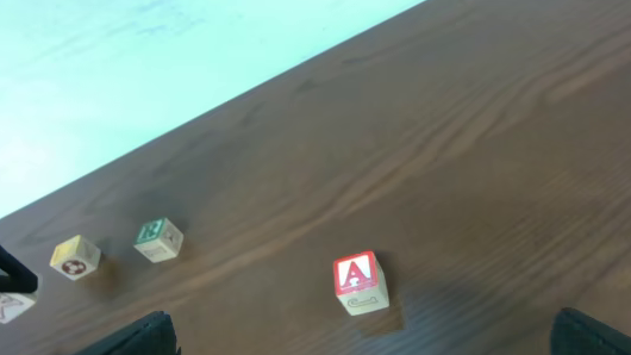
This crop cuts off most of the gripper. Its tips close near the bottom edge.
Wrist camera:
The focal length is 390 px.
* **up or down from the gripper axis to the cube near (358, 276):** Down.
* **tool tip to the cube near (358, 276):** 167 millimeters.
